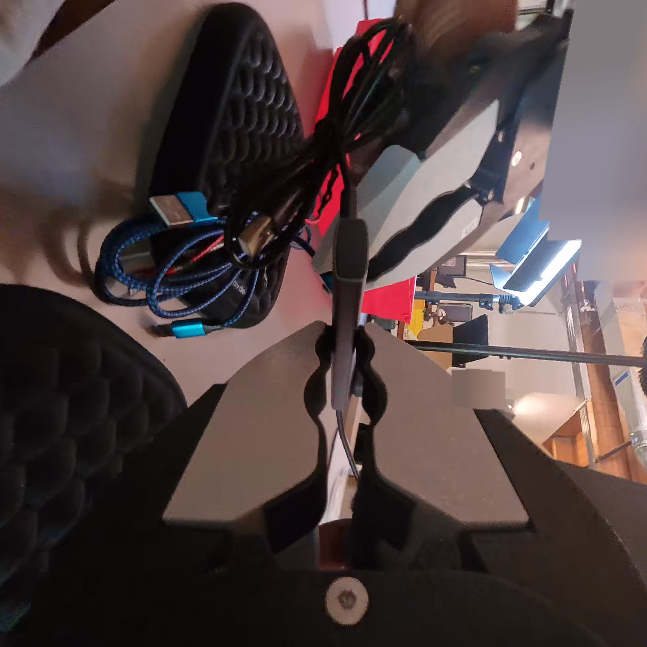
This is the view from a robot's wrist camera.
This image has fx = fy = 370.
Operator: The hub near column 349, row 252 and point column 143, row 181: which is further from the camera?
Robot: Point column 143, row 181
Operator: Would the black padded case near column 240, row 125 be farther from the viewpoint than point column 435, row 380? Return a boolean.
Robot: True
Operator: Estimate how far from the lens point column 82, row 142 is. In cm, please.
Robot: ~14.7 cm
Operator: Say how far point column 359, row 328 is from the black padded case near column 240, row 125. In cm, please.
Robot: ~15.1 cm
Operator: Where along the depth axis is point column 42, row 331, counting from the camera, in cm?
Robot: ~11.8 cm
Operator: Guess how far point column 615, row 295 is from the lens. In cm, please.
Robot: ~355.3 cm
